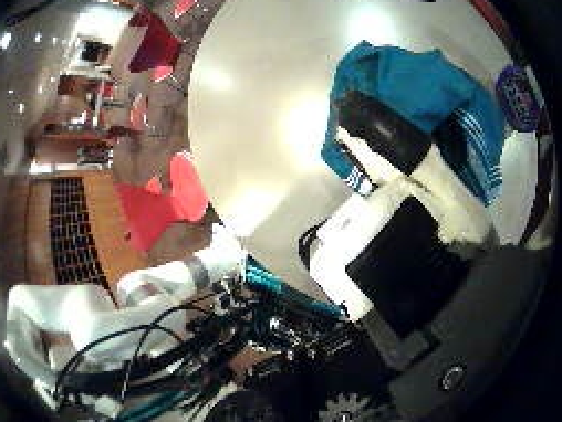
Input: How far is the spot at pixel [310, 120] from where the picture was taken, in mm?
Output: 263
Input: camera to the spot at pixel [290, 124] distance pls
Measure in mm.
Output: 279
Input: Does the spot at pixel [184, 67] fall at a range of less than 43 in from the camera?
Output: Nope
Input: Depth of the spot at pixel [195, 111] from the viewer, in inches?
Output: 14.8
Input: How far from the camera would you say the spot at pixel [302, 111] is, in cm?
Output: 26.5
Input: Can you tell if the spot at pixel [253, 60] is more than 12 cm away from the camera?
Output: Yep
